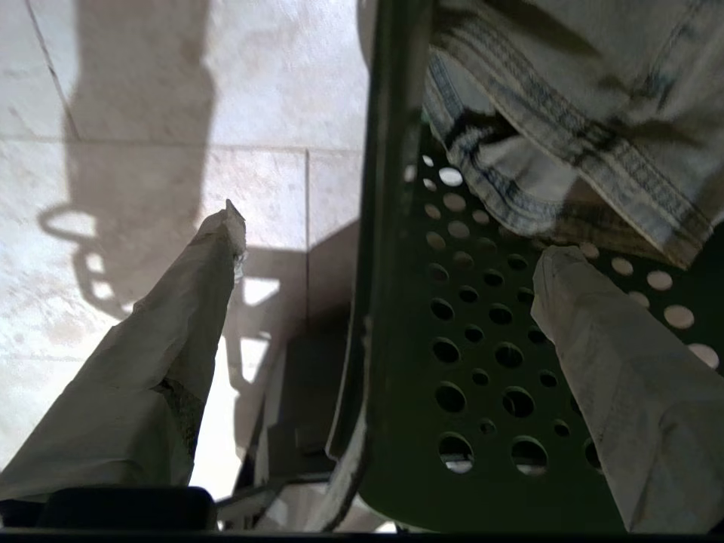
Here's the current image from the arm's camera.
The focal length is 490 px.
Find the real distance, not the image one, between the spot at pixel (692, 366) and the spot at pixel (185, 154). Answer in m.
roughly 0.444m
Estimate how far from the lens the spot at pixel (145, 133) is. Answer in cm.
roughly 43.1cm
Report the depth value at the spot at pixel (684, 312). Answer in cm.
roughly 30.2cm
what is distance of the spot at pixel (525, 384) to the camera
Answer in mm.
roughly 282mm
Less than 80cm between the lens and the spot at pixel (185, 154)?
yes
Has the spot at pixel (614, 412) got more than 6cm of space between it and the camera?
yes
